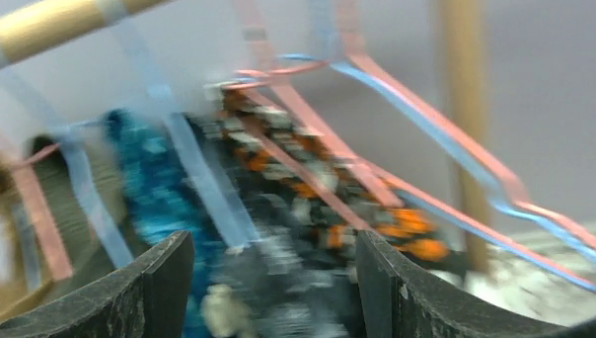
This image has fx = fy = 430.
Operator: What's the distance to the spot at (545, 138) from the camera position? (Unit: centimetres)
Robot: 54.5 cm
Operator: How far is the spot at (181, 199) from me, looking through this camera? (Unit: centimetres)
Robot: 45.3 cm
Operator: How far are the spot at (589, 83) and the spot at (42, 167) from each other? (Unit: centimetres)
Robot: 62.4 cm
